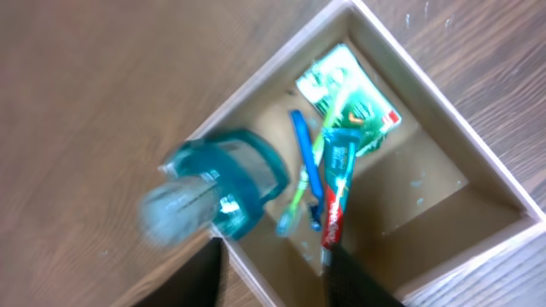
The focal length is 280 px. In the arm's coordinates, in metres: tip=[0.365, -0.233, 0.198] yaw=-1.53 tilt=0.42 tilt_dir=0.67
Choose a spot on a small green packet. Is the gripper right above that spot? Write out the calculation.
Small green packet: at (336, 86)
Spot straight below the gripper: (319, 169)
Offset right in the picture ≈ 0.013 m
Offset up in the picture ≈ 0.076 m
Picture right, in the arm's axes = (cos(yaw), sin(yaw)) = (cos(-1.53), sin(-1.53)) = (0.041, -0.999)
Picture up, in the arm's axes = (-sin(yaw), cos(yaw)) = (0.999, 0.041)
Move = offset right × picture right + offset up × picture up = 0.013 × (0.041, -0.999) + 0.076 × (0.999, 0.041) = (0.076, -0.010) m
Target = tip + move = (0.365, -0.233) + (0.076, -0.010) = (0.441, -0.243) m
Length of the move = √(0.076² + (-0.010)²) = 0.077 m
Lined up (within 0.02 m)? 0.077 ≥ 0.02, so no
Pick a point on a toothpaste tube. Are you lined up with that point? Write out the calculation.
Toothpaste tube: at (342, 139)
Spot straight below the gripper: (319, 169)
Offset right in the picture ≈ 0.020 m
Offset up in the picture ≈ 0.029 m
Picture right, in the arm's axes = (cos(yaw), sin(yaw)) = (cos(-1.53), sin(-1.53)) = (0.041, -0.999)
Picture up, in the arm's axes = (-sin(yaw), cos(yaw)) = (0.999, 0.041)
Move = offset right × picture right + offset up × picture up = 0.020 × (0.041, -0.999) + 0.029 × (0.999, 0.041) = (0.030, -0.019) m
Target = tip + move = (0.365, -0.233) + (0.030, -0.019) = (0.395, -0.252) m
Length of the move = √(0.030² + (-0.019)²) = 0.036 m
Lined up (within 0.02 m)? 0.036 ≥ 0.02, so no
